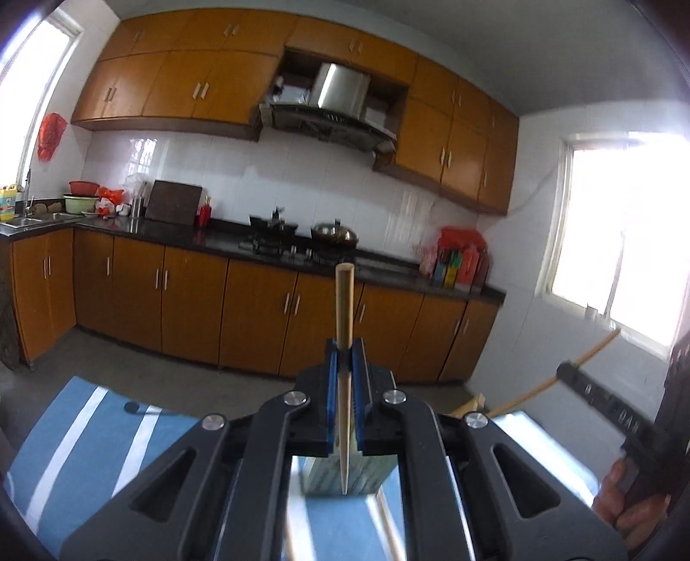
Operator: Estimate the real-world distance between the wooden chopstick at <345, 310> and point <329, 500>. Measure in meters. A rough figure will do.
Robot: 0.4 meters.
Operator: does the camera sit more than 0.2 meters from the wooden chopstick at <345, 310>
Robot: No.
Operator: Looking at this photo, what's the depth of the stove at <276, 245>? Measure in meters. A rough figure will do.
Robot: 1.6 meters.
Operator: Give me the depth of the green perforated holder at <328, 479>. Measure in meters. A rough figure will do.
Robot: 0.3 meters.
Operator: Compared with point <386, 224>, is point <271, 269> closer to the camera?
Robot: Yes.
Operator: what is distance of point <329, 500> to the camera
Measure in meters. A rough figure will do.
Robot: 0.3 meters.
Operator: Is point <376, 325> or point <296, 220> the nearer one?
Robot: Point <376, 325>.
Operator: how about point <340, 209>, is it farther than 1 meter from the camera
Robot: Yes.
